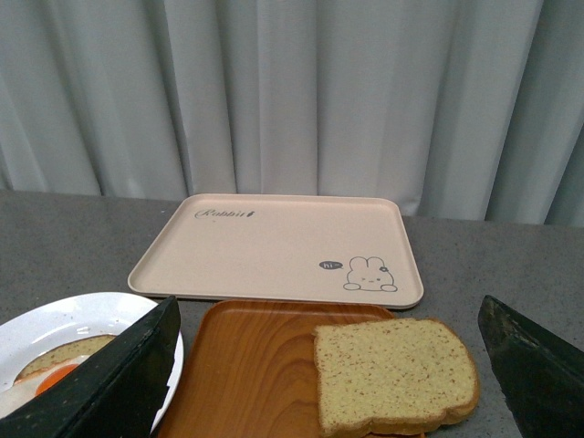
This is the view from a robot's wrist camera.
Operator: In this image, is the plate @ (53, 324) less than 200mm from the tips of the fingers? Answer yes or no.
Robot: No
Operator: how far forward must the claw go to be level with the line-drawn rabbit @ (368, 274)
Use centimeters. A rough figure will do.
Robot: Approximately 32cm
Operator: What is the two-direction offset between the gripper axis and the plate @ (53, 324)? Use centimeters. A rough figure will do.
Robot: Left: 28cm, down: 23cm
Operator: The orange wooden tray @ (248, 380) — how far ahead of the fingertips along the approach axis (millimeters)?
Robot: Approximately 154mm
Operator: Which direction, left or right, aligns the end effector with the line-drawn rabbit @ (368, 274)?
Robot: Right
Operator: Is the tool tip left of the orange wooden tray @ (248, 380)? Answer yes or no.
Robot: No
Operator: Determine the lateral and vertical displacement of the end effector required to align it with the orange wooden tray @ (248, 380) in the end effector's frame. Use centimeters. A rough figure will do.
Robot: Left: 5cm, down: 24cm
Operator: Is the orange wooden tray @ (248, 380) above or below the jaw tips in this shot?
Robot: Below
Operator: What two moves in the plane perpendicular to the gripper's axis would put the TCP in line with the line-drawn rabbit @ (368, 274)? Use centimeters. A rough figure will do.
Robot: Right: 9cm, down: 24cm
